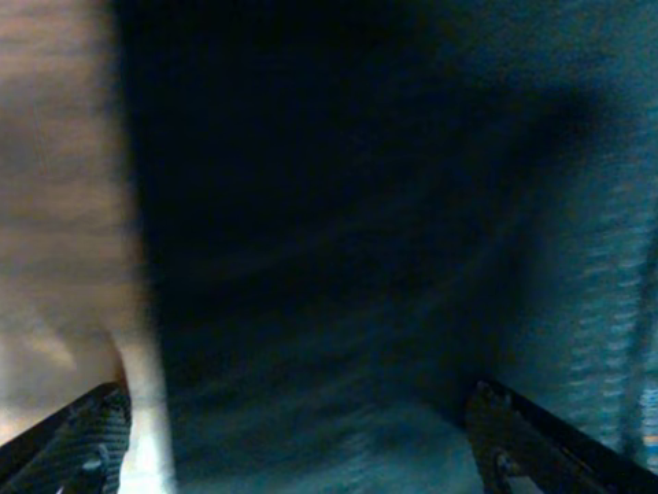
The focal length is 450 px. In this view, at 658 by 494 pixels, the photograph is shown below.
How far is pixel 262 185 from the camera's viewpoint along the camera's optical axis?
90 mm

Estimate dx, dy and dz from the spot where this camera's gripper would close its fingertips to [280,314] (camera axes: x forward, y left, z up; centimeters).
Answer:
(0.0, 0.3, 1.9)

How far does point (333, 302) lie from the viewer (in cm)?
9.6

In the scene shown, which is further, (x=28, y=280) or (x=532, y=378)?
(x=532, y=378)

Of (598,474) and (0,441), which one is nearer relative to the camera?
(598,474)

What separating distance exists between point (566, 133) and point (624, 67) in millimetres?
17

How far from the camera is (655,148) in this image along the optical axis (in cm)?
9.8

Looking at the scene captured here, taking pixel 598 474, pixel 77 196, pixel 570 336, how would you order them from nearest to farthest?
pixel 598 474 < pixel 77 196 < pixel 570 336

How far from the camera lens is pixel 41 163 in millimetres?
81

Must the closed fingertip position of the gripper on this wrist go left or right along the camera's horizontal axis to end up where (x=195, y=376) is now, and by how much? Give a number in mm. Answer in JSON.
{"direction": "left", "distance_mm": 22}

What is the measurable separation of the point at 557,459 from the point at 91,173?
0.305 feet

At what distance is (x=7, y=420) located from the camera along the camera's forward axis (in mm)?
89

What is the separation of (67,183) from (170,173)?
20mm

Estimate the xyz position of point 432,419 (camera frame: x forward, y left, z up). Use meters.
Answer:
(0.104, -0.024, -0.040)

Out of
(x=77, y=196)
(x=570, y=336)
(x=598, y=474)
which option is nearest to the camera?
(x=598, y=474)

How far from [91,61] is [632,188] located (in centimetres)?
11.3

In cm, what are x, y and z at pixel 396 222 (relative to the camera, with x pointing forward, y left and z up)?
(9.5, -1.4, 0.5)

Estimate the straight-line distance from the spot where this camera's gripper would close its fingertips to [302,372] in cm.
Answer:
0.7

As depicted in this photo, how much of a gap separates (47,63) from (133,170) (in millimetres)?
24

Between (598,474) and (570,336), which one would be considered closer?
(598,474)

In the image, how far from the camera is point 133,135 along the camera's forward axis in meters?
0.083

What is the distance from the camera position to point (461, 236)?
9.7cm

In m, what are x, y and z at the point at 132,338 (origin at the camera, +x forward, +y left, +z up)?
(0.091, 0.042, -0.019)

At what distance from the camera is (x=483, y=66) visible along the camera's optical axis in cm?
9.1

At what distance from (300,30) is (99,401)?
0.079 metres

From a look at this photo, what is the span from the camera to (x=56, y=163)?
82mm
